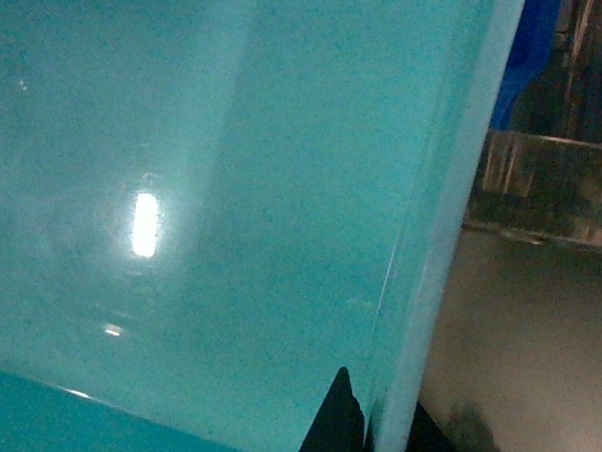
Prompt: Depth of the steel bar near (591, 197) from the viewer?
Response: Approx. 185 millimeters.

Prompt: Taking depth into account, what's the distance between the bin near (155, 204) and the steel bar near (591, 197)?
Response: Approx. 157 millimeters.

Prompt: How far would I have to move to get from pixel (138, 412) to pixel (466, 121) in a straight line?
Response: Approx. 156 millimeters.

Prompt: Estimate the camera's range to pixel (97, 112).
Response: Approx. 196 millimeters.

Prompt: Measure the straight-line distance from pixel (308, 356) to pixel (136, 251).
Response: Approx. 72 millimeters.

